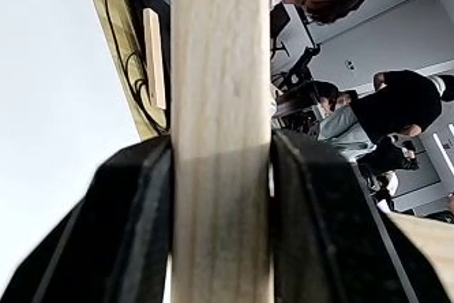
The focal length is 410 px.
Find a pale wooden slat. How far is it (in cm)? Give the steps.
Position in the image: (222, 296)
Edges: (173, 91), (269, 91)
Size in pixels = 269 - 173 = 96 px
Real size ≈ 2.1 cm
Distance = focal length · real size / size in pixels = 410 · 2.1 / 96 = 9.0 cm
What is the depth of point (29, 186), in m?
0.272
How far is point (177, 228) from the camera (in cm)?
8.7
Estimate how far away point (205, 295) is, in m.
0.086
